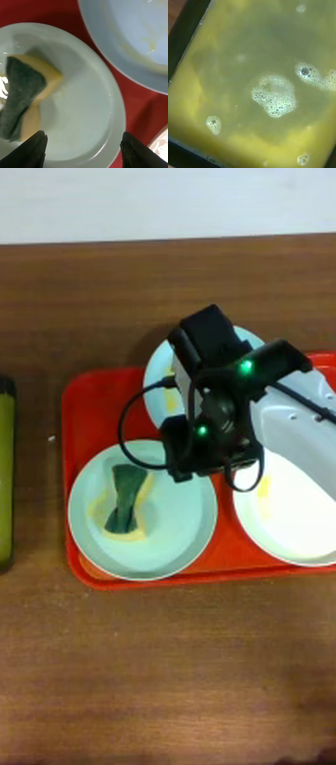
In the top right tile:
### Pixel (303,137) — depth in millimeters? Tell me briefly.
It's roughly 280 mm from the lens.

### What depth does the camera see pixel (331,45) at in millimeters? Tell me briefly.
Maybe 278 mm.

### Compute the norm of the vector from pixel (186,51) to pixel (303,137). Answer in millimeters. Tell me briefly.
They're about 142 mm apart.

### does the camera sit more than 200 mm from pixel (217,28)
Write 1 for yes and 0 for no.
1

